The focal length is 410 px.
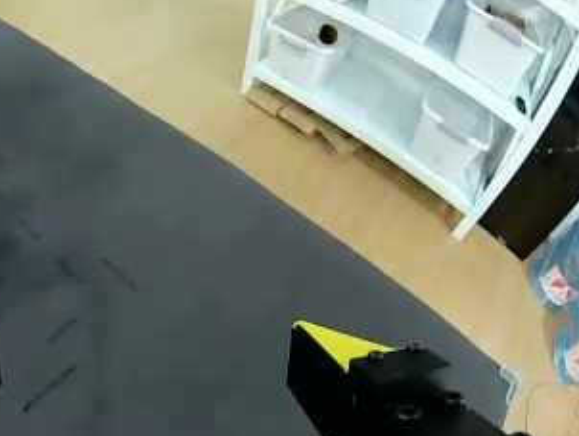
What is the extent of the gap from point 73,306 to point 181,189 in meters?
0.170

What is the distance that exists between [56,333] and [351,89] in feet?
5.112

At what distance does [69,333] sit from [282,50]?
145.4 cm

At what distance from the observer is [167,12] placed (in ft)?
6.655

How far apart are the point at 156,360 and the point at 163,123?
0.956 feet

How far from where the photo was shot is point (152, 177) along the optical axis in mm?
419

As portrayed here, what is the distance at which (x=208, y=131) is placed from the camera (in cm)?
152.4

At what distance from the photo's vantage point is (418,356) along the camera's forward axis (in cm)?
9.2

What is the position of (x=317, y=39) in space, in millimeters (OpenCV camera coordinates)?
(136, -653, 1424)

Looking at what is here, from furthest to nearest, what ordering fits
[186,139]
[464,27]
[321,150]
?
1. [321,150]
2. [464,27]
3. [186,139]

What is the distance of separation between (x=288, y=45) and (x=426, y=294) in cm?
104.5

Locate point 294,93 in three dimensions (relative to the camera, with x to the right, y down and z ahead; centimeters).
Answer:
(3.4, -49.3, 158.5)

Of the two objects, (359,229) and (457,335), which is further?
(359,229)

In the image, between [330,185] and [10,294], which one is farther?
[330,185]

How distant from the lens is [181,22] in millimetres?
1986

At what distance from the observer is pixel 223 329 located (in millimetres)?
342

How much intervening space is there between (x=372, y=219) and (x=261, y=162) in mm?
465

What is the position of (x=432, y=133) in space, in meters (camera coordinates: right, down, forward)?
(0.538, -0.286, 1.403)

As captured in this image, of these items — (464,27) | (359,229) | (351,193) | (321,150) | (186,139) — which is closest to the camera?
(186,139)

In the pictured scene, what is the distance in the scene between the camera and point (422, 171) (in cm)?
147.8

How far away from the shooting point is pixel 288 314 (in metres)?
0.370

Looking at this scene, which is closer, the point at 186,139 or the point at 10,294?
the point at 10,294

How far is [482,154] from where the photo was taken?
1580 mm
